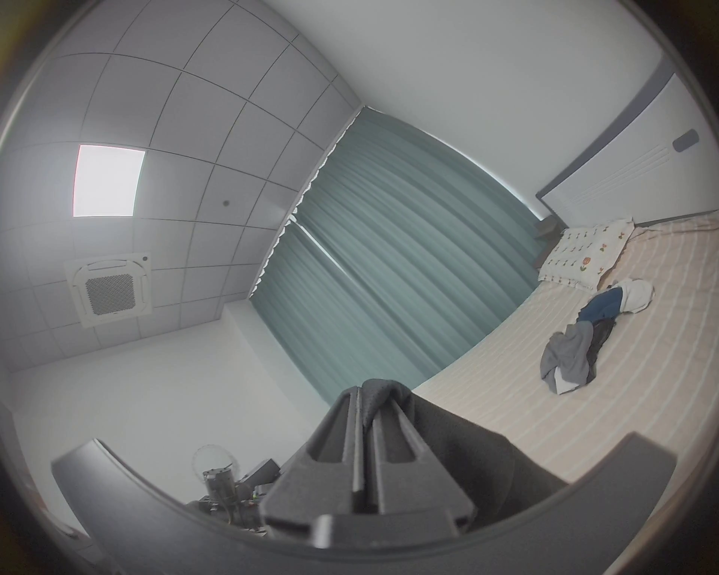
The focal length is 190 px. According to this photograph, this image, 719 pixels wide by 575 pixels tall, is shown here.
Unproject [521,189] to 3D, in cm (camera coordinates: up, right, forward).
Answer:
(79.3, 130.8, 116.7)

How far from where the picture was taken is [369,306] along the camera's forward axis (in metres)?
2.11

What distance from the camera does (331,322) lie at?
2378 millimetres

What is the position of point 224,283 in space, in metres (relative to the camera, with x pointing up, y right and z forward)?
(0.066, -1.925, 2.449)

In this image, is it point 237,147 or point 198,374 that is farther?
point 198,374

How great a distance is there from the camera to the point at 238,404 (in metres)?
2.11

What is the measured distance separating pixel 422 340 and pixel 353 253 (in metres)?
1.17

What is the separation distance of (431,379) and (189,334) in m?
3.33

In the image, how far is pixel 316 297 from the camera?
2.43 m

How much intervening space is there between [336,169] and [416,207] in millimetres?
1087

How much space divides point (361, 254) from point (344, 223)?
410 millimetres

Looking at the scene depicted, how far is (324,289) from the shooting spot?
235.6 cm

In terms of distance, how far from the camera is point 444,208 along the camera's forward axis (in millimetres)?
1632

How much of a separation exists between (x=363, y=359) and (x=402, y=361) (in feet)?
1.58

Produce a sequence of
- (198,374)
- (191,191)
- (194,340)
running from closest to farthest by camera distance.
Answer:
(191,191), (198,374), (194,340)

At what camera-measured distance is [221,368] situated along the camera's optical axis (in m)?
2.32

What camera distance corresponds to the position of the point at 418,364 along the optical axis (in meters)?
1.93

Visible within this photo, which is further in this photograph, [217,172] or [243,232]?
[243,232]

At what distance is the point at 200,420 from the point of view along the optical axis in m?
1.68

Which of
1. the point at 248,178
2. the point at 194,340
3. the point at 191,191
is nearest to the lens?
the point at 191,191

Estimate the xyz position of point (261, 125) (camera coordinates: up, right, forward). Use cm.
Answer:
(145.1, -87.5, 130.4)

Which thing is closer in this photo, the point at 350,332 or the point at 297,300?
the point at 350,332

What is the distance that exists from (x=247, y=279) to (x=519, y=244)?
3.47 m
